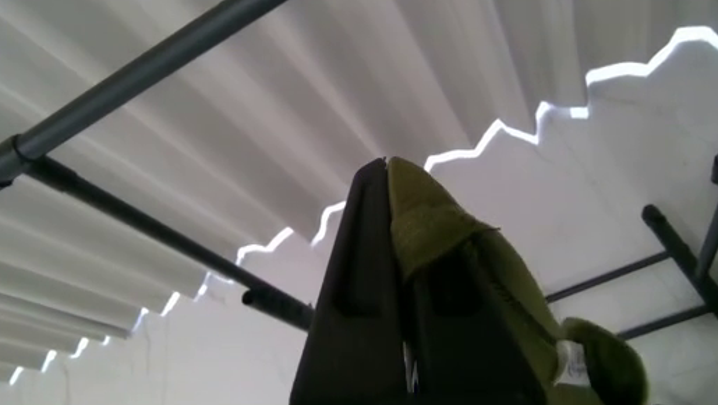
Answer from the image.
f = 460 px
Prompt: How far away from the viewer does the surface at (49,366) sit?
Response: 199.0 centimeters

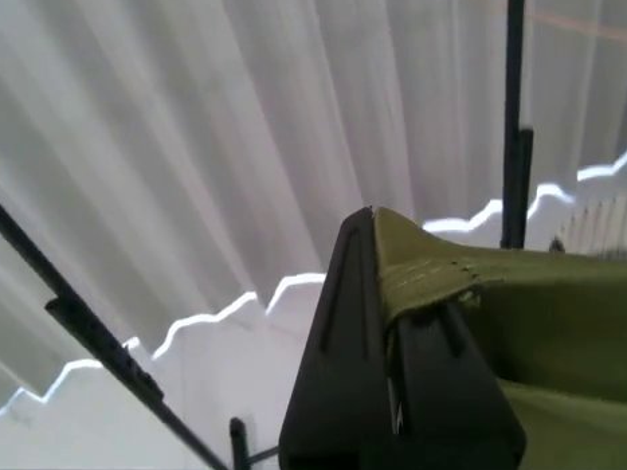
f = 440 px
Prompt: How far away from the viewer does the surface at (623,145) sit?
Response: 157.3 centimeters

